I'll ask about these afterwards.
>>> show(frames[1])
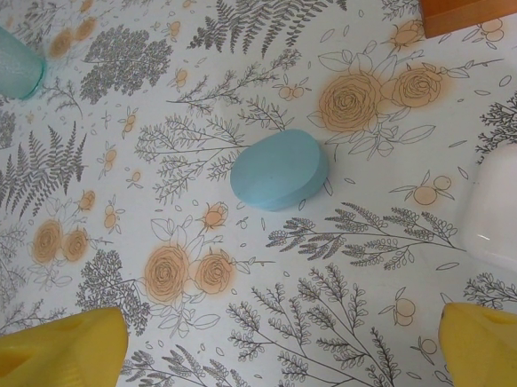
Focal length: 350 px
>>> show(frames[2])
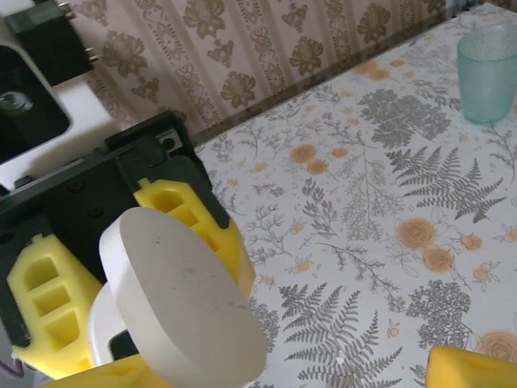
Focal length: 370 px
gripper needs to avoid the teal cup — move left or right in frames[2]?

left

